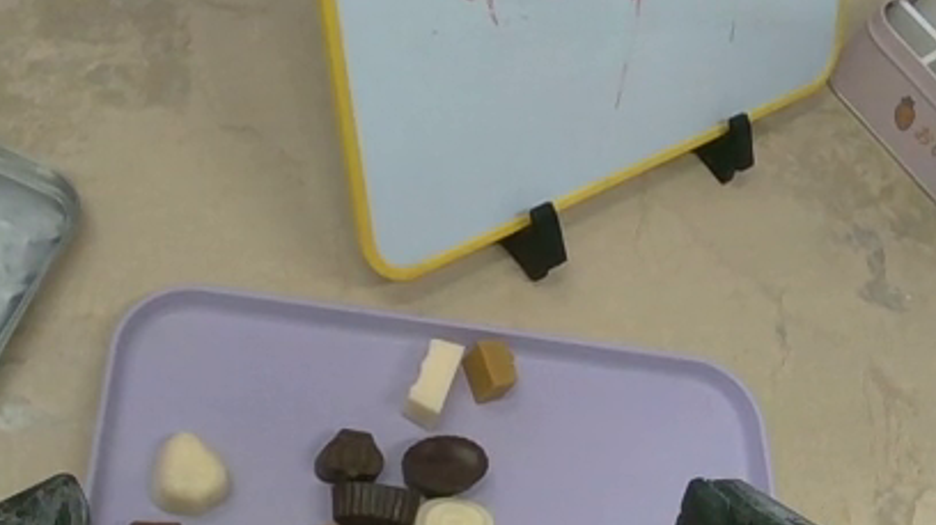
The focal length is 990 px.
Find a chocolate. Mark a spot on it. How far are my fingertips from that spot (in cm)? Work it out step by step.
Where the fingertips would meet: pixel (403, 500), depth ≈ 14.8 cm
Chocolate: pixel (443, 466), depth ≈ 41.2 cm
Ahead = object depth - fingertip depth = 41.2 - 14.8 = 26.4 cm
Right of the fingertips ≈ 0.3 cm
Down from the fingertips ≈ 3.1 cm
Distance = √(ahead² + right² + down²) = √(26.4² + 0.3² + 3.1²) = 26.6 cm
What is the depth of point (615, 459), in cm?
46.0
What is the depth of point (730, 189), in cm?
56.7
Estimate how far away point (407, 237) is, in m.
0.44
